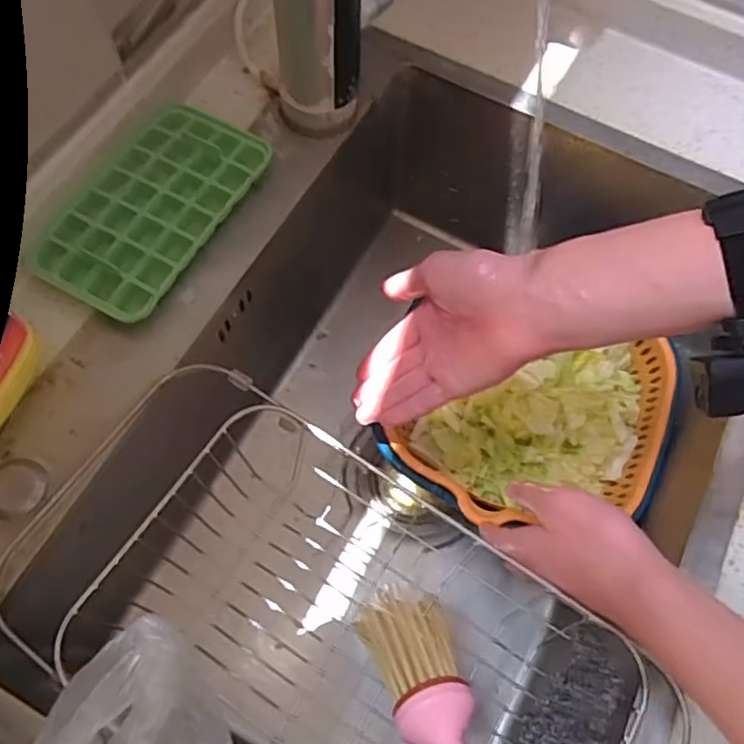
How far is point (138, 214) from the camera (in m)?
0.47
